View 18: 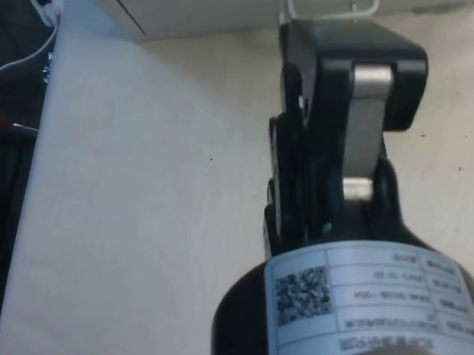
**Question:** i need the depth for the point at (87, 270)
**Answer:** Maybe 585 mm.

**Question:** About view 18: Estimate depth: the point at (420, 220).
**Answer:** Depth: 576 mm.

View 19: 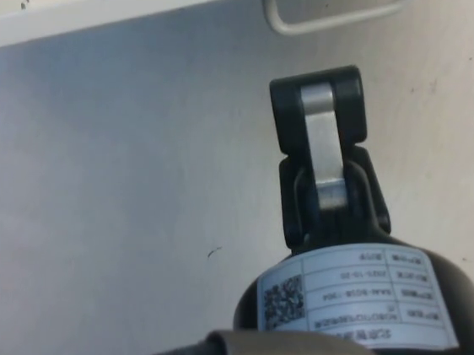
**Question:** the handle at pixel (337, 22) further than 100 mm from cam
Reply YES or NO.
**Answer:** YES

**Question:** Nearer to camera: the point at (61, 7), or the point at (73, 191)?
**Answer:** Should be the point at (61, 7).

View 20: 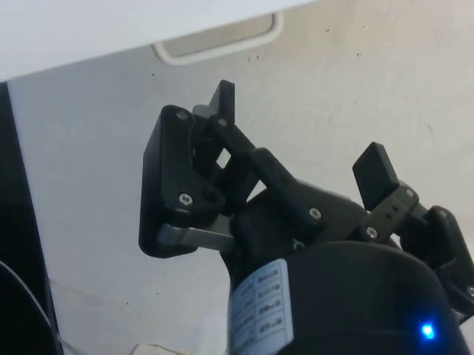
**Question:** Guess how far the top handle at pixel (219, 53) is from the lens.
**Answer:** About 238 mm.

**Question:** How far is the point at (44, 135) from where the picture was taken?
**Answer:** Estimated at 590 mm.

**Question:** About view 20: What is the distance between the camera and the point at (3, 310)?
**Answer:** The point at (3, 310) sits about 786 mm away.

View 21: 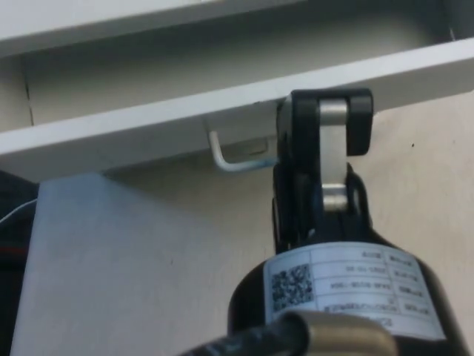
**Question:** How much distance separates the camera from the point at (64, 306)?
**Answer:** The point at (64, 306) sits about 549 mm away.

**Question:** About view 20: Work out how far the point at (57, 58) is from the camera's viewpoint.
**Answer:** Around 183 mm.

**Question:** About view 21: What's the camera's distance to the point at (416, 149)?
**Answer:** 576 mm, roughly.

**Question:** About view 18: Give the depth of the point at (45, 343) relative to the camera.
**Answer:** Close to 588 mm.

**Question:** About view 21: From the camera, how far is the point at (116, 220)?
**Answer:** 566 mm, roughly.

